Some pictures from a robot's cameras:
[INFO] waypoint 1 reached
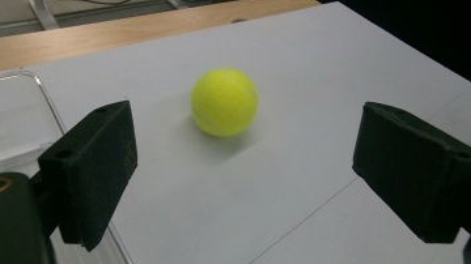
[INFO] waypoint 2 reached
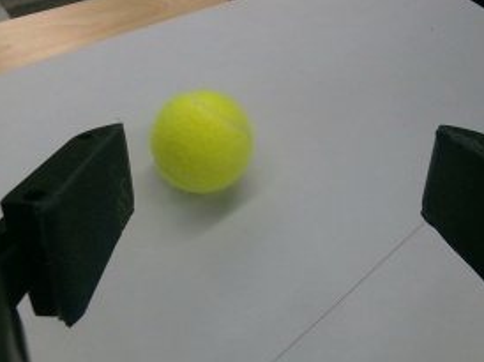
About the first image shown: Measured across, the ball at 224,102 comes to 6.1 cm.
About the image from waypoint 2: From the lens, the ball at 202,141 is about 22.2 cm away.
